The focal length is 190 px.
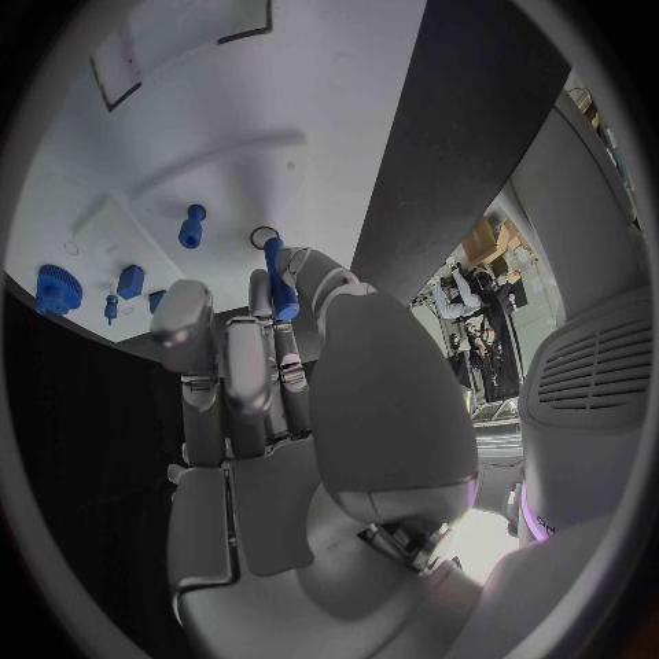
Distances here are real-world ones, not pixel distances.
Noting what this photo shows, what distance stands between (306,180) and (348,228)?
58 millimetres

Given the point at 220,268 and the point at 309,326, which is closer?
the point at 220,268

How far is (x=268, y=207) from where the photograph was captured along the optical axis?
110mm

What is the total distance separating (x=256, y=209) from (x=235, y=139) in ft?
0.14

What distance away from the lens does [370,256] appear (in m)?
0.20

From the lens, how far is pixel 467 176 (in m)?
0.12

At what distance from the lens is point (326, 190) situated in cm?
11.3

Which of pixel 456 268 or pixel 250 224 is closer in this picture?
pixel 250 224

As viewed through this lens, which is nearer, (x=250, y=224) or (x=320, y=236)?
(x=250, y=224)

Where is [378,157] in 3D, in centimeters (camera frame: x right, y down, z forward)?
(3.4, -8.9, 9.8)

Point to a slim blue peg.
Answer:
[279, 282]

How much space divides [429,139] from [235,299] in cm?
22.0

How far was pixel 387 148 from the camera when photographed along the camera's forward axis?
9.6cm

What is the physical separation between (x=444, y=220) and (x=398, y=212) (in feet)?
0.22

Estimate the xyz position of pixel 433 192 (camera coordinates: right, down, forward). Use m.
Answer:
(0.096, -0.098, 0.132)

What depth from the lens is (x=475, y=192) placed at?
131mm

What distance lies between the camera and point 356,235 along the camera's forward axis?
162mm

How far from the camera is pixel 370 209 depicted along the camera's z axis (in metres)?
0.14
